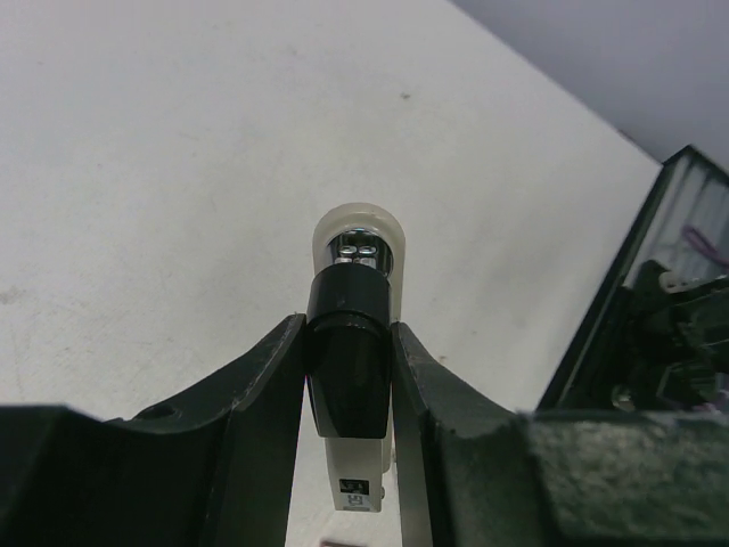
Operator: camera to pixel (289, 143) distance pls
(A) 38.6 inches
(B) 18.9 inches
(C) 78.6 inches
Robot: (B)
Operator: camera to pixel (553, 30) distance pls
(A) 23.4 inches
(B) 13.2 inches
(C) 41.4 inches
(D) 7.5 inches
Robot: (A)
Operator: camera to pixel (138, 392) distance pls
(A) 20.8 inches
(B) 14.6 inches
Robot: (B)
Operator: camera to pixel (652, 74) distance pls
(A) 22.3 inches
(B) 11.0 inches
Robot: (A)
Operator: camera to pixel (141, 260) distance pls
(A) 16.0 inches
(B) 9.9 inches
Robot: (A)
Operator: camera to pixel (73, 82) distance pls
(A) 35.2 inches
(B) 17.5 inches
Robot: (B)
